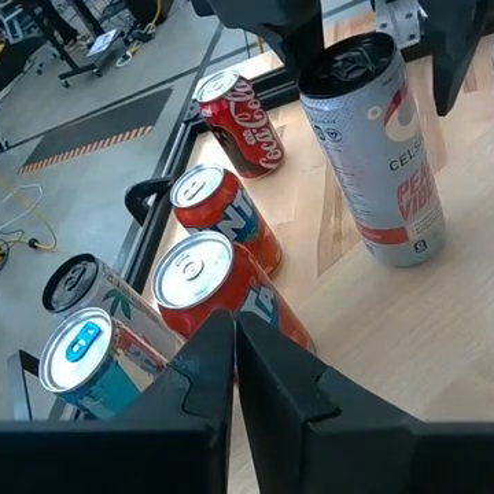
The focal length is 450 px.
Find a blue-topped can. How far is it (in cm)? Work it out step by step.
Pixel: (102, 364)
Edge pixels: (67, 401), (126, 327)
Size in pixels = √((126 − 67)² + (401 − 327)²) = 95 px
Actual size ≈ 5.0 cm
Depth = focal length × actual size / size in pixels = 450 × 5.0 / 95 = 23.7 cm
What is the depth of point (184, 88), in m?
2.967
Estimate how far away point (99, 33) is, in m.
4.323
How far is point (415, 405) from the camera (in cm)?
26.4
